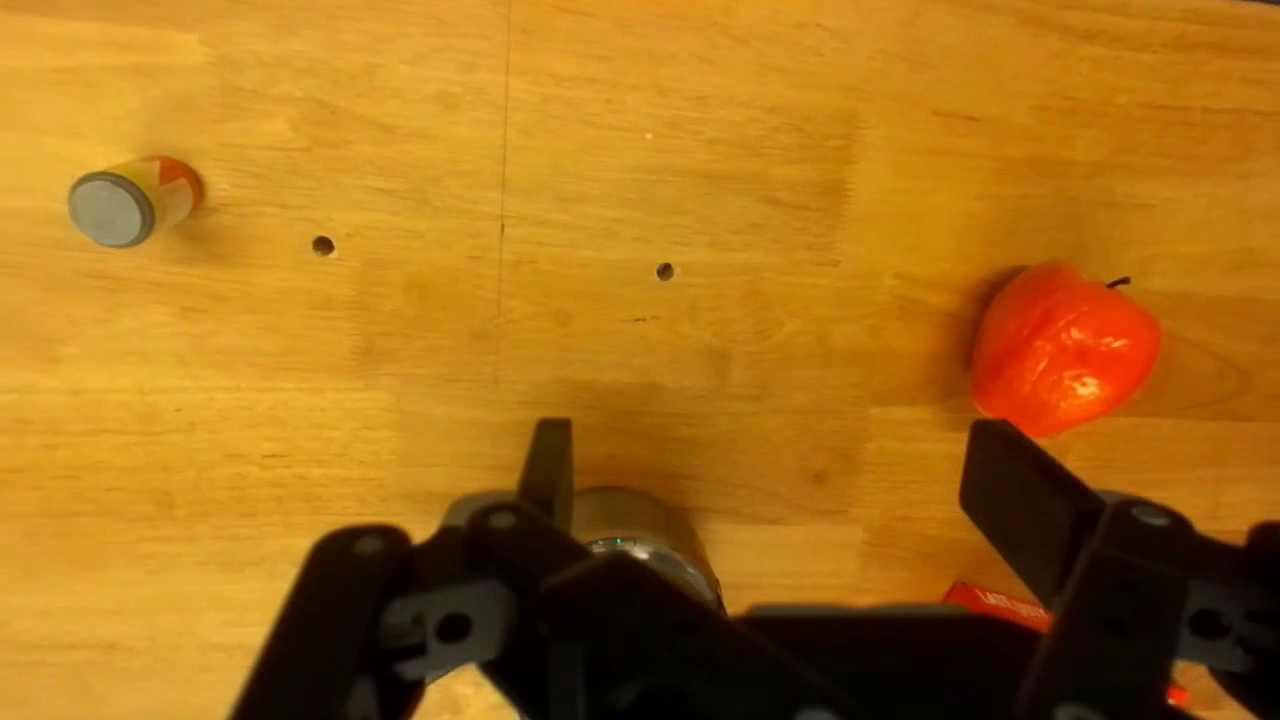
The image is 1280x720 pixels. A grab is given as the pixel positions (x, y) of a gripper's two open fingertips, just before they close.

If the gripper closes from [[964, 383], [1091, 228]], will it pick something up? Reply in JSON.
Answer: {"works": false, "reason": "slips"}

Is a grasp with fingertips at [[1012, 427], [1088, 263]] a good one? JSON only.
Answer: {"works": true}

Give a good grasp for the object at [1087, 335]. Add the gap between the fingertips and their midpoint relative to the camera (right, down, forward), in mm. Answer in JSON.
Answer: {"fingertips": [[1012, 430], [1101, 262]], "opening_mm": 90, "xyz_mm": [199, -7, 354]}

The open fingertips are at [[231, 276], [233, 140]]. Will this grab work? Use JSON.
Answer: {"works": false, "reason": "misses"}

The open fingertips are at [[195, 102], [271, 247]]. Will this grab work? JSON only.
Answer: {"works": false, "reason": "misses"}

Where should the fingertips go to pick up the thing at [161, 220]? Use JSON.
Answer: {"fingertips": [[114, 136], [181, 256]]}

